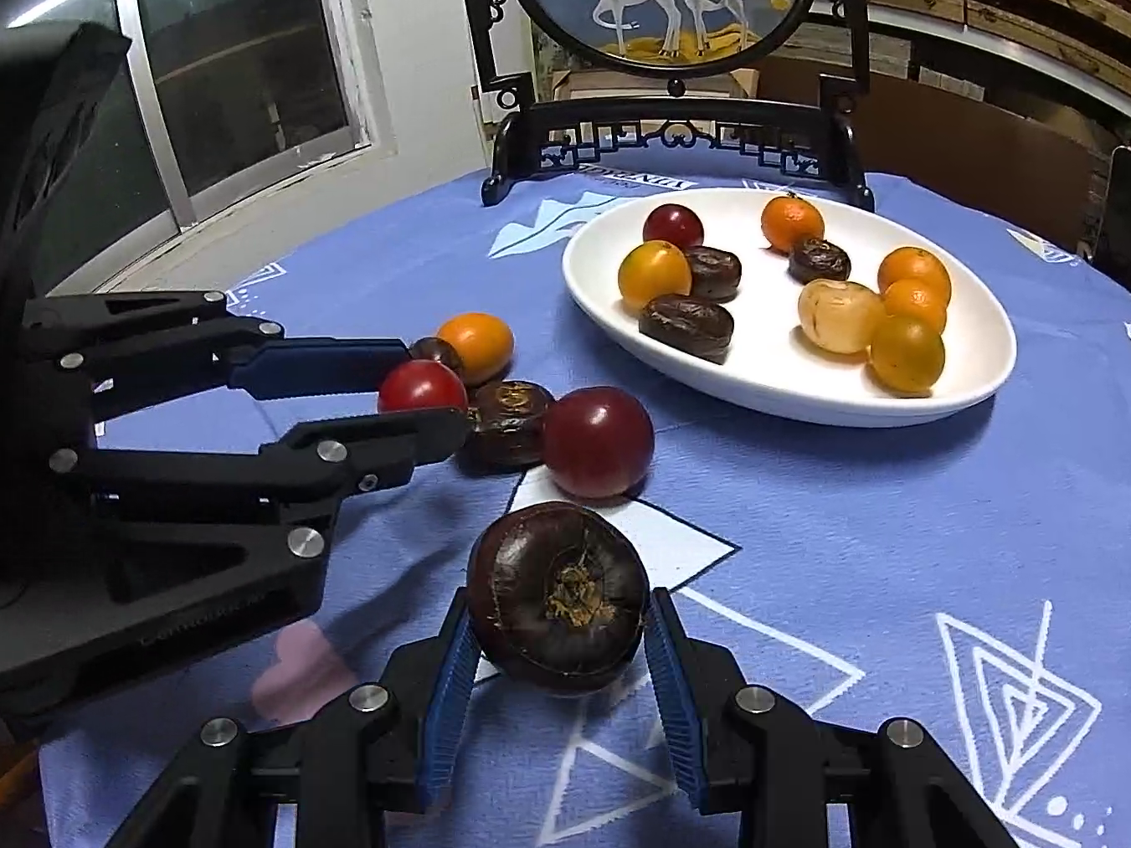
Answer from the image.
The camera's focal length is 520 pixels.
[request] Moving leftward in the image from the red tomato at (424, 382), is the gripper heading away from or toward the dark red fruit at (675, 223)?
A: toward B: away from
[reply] B
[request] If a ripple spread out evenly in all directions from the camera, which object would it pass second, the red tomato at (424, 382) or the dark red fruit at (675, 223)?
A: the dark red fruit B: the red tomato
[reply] A
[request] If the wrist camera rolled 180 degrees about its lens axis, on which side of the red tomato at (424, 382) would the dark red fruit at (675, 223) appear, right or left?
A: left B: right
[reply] A
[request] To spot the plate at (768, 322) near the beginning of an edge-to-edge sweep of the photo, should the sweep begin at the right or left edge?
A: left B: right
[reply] B
